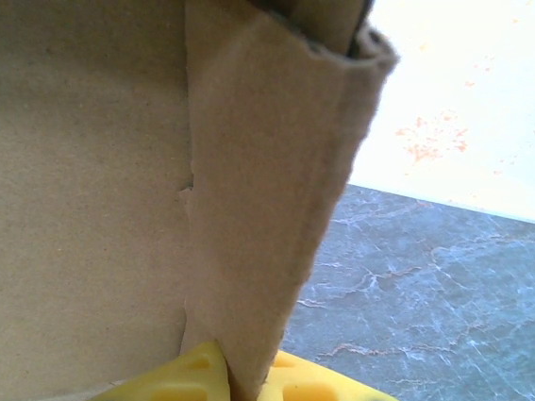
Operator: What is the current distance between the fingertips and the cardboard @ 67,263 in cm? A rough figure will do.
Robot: 6
